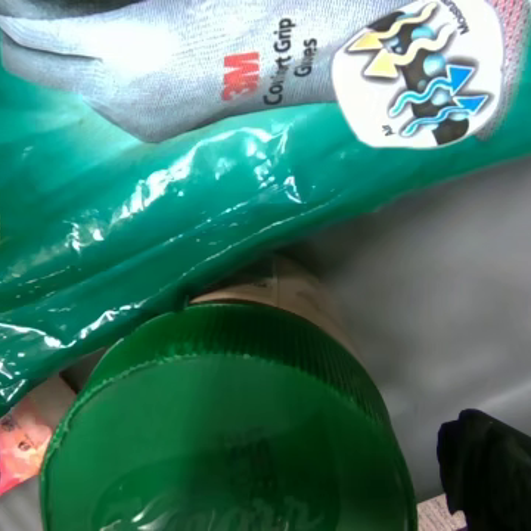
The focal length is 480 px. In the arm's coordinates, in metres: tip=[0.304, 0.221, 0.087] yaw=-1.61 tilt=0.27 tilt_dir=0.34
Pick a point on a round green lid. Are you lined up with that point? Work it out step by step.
Round green lid: at (226, 435)
Where the gripper would land: (220, 435)
Error right in the image ≈ 0.003 m
Error up in the image ≈ 0.010 m
Image right, in the arm's axes = (cos(yaw), sin(yaw)) = (cos(-1.61), sin(-1.61)) = (-0.039, -0.999)
Image up, in the arm's axes = (-sin(yaw), cos(yaw)) = (0.999, -0.039)
Move = error right × image right + error up × image up = 0.003 × (-0.039, -0.999) + 0.010 × (0.999, -0.039) = (0.010, -0.003) m
Target = tip + move = (0.304, 0.221) + (0.010, -0.003) = (0.314, 0.218) m
Distance to move = √(0.010² + (-0.003)²) = 0.010 m
Lined up (within 0.02 m)? 0.010 < 0.02, so yes
